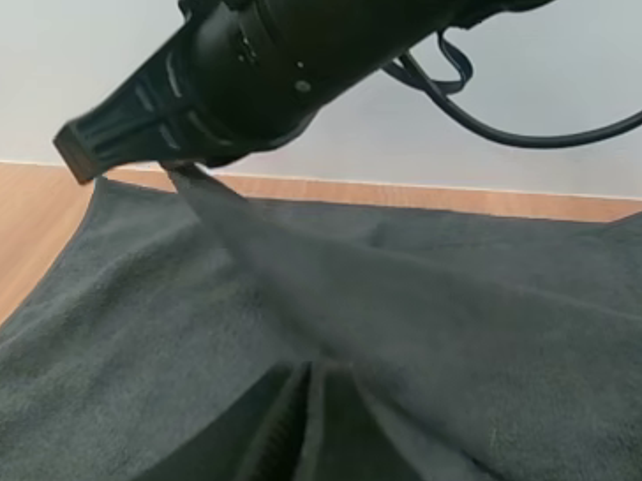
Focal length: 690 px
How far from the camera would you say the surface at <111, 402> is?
31.1 cm, roughly.
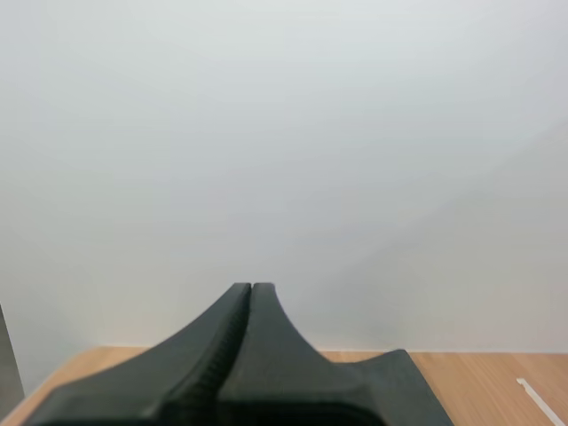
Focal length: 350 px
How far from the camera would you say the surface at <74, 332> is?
54.9 cm, roughly.
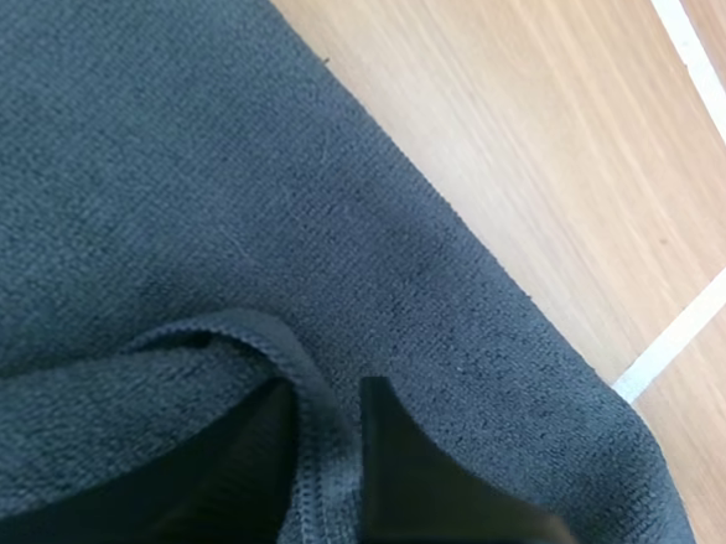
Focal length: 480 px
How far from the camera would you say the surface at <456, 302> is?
13.6 cm, roughly.
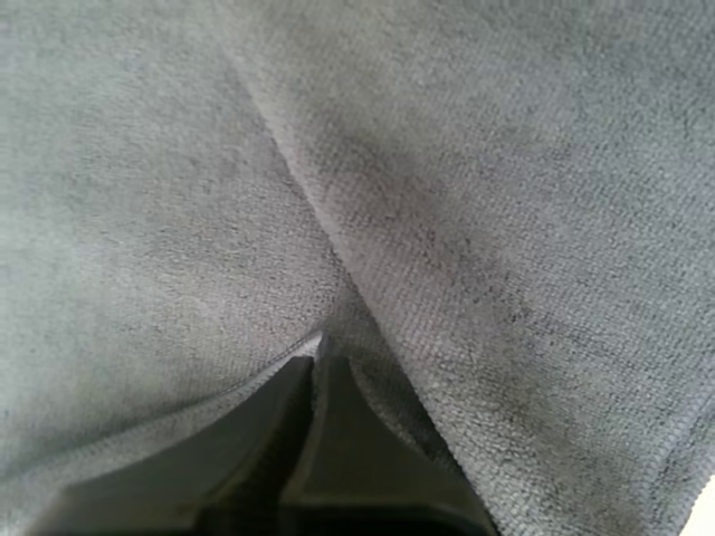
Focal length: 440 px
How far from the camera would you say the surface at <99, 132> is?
16.5 cm, roughly.
